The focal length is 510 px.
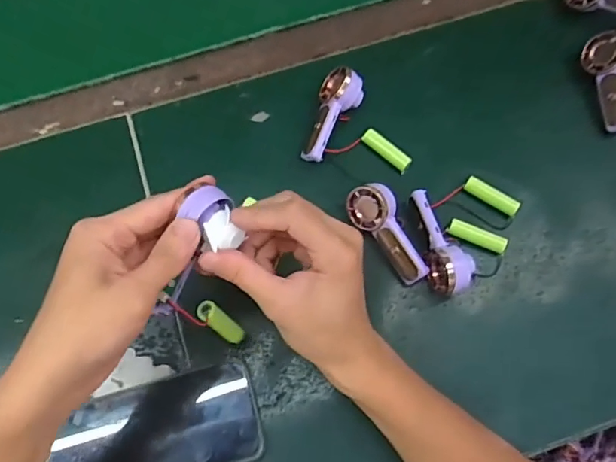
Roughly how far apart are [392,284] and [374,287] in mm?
16

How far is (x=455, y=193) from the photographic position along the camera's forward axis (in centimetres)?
46.2

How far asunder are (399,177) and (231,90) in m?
0.186

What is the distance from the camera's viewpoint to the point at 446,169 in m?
0.474

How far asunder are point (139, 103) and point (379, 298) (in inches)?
11.70

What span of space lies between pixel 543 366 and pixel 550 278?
0.075 metres

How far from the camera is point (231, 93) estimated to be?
50.3 cm

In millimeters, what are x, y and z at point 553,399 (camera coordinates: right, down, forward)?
(198, 136, 414)

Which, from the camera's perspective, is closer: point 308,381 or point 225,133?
point 308,381

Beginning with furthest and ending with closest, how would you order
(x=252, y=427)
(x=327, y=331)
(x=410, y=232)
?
(x=410, y=232) → (x=252, y=427) → (x=327, y=331)

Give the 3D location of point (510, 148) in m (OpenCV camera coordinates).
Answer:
(0.190, -0.077, 0.479)

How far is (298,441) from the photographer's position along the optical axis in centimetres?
40.8

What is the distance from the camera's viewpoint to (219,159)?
0.487 metres

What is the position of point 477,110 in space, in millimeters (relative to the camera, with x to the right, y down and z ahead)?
(165, -117, 498)

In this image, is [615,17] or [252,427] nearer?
[252,427]

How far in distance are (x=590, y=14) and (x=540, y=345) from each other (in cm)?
32.4

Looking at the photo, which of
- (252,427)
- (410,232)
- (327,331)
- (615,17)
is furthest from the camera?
(615,17)

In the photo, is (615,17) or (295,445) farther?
(615,17)

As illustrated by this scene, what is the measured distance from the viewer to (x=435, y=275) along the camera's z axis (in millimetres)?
428

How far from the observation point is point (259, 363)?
425 millimetres

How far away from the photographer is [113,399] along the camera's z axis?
1.350 feet

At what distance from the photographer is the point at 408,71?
50.5 centimetres

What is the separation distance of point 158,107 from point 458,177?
0.958ft
